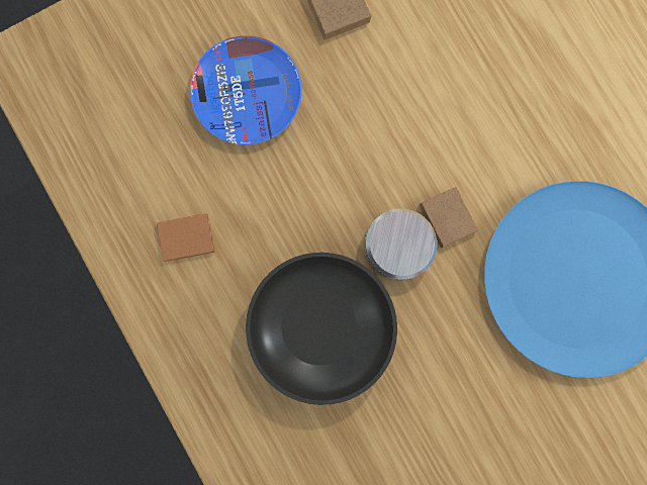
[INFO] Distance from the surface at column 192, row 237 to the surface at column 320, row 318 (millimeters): 185
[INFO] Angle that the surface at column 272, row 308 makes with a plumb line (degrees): 60
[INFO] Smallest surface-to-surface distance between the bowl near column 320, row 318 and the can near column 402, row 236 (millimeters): 11
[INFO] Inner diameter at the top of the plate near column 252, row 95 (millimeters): 135
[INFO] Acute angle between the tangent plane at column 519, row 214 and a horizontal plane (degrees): 22
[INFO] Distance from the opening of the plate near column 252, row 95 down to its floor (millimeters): 13
